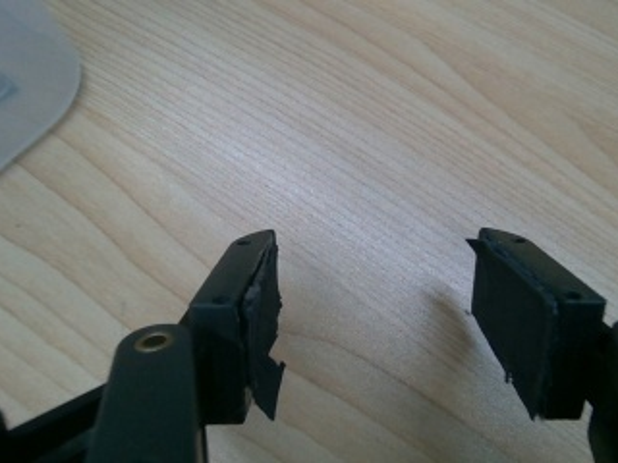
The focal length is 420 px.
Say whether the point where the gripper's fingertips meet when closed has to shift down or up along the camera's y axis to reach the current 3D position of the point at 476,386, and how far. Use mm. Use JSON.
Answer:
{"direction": "down", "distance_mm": 33}

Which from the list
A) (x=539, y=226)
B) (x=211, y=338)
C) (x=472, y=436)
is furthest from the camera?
(x=539, y=226)

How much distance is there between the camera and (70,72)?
0.15 meters

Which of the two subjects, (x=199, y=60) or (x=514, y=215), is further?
(x=199, y=60)

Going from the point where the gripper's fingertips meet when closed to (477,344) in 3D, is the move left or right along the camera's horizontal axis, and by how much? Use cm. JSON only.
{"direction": "right", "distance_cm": 2.7}

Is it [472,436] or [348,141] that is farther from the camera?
[348,141]

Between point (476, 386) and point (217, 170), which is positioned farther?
point (217, 170)

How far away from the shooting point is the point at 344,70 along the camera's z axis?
0.15 meters

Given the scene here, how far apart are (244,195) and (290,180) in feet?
0.05

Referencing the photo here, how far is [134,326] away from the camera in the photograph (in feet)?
0.38

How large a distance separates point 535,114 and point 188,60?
0.403 ft

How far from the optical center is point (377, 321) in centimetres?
11.2

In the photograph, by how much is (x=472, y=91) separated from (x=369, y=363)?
3.90 inches

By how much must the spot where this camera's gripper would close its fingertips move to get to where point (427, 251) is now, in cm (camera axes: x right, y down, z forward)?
(1.7, -0.1, 0.8)

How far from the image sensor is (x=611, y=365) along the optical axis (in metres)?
0.06

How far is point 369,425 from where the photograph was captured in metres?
0.10

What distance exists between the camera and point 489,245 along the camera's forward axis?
8.5 centimetres

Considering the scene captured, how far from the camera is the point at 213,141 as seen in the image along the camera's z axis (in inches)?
5.44

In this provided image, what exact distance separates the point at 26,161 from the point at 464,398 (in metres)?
0.15

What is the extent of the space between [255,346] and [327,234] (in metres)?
0.06

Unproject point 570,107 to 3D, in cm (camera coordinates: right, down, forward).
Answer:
(9.1, -4.3, 13.8)

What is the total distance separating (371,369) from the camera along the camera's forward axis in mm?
107

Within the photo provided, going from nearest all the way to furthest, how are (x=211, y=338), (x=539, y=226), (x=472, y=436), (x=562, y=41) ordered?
(x=211, y=338), (x=472, y=436), (x=539, y=226), (x=562, y=41)

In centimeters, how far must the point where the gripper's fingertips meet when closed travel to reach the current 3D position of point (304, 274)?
2.1

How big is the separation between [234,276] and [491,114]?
0.11m

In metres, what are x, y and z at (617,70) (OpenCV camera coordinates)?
(0.113, -0.059, 0.144)

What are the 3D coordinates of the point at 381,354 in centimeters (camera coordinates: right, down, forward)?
(1.9, 3.2, 10.9)
